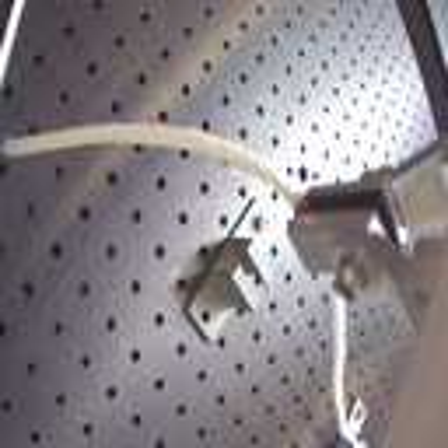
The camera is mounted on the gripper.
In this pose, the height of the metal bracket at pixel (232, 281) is 3.0 cm.
